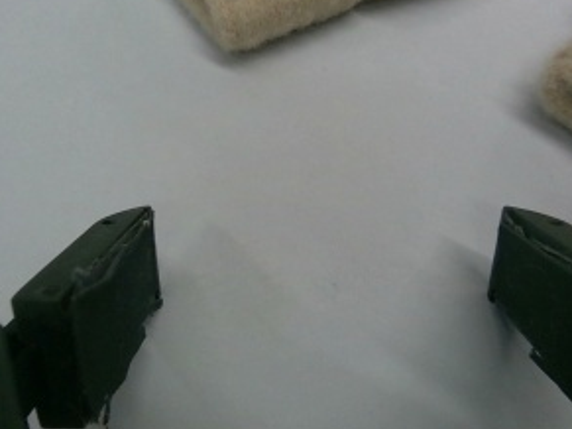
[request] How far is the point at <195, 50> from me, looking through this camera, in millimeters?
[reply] 141 mm
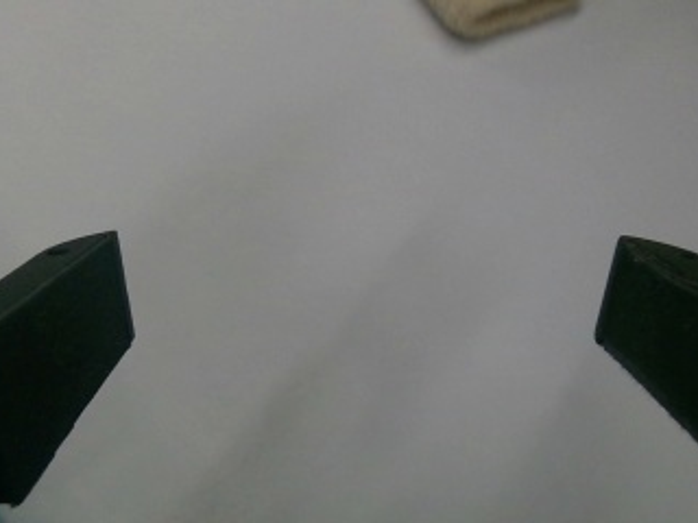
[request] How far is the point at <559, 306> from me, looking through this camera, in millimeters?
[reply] 183 mm
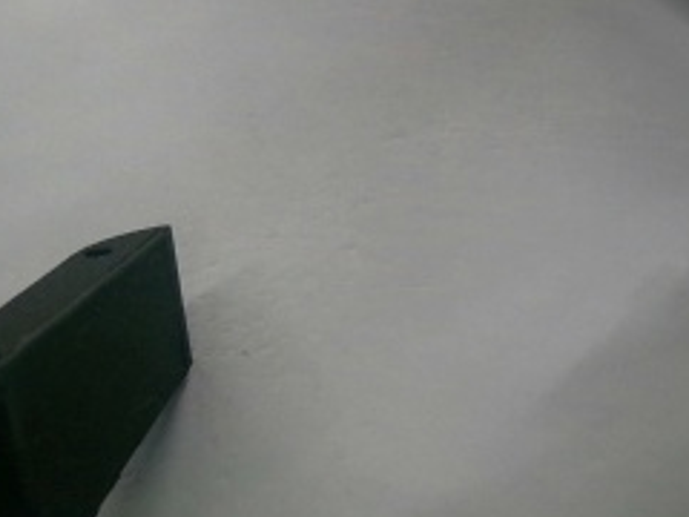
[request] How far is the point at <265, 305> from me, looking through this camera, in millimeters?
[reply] 105 mm
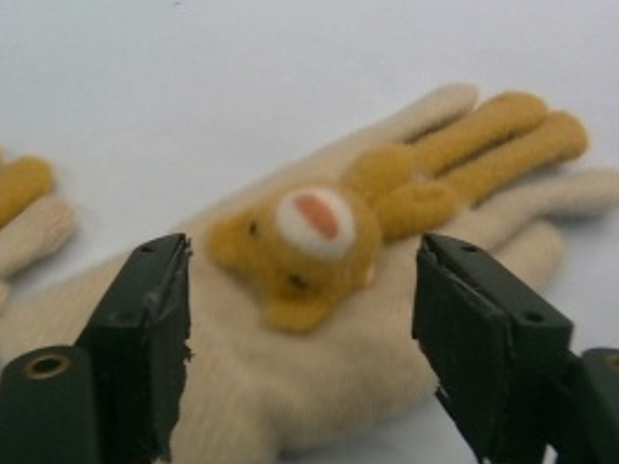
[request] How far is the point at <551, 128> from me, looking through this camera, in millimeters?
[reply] 186 mm
